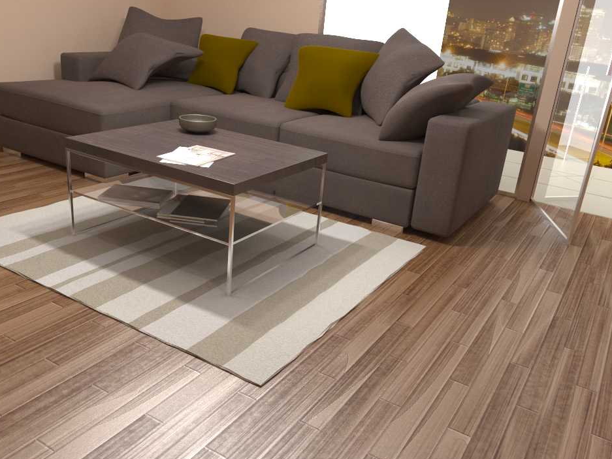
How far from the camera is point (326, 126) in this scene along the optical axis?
3917 mm

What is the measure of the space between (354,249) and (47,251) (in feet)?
5.53

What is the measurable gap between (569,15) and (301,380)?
3.48 meters

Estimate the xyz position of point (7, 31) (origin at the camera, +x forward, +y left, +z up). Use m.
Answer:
(4.70, 2.43, 1.61)

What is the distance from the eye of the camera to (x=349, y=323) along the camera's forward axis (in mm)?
2604

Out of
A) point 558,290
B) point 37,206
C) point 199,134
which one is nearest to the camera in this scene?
point 558,290

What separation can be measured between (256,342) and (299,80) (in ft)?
8.56

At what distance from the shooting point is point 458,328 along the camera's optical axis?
2.66 m

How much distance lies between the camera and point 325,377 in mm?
2207

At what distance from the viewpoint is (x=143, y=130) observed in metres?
3.32

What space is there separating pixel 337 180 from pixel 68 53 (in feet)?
8.97

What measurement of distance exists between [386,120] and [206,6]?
3.01m

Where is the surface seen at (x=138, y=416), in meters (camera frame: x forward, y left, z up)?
(1.90, 0.55, -0.62)

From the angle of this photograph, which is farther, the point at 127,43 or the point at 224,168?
the point at 127,43

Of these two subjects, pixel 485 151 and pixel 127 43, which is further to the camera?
pixel 127 43

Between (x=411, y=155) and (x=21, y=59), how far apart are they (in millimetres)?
3453

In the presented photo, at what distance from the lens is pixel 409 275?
315cm

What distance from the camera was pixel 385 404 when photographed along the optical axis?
2.08 metres

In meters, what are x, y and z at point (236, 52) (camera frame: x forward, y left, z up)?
(4.98, 0.59, 1.52)

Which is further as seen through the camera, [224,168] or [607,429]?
[224,168]

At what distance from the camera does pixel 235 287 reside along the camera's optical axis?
2.81 m

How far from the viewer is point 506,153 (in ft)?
14.6

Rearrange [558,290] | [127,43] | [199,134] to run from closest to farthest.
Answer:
[558,290] → [199,134] → [127,43]
